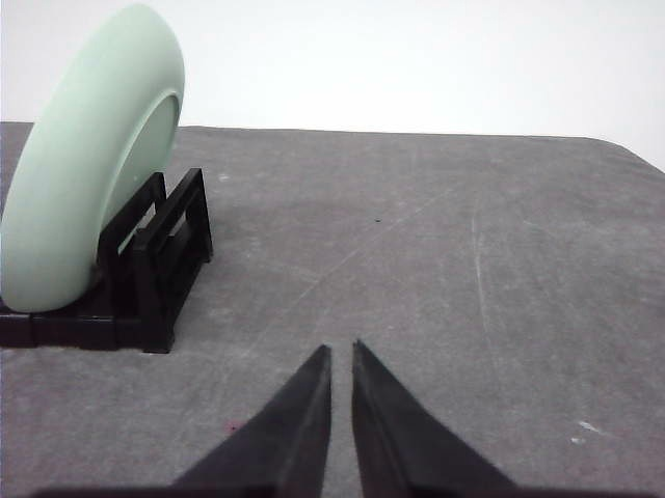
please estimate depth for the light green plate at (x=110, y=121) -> 0.224 metres
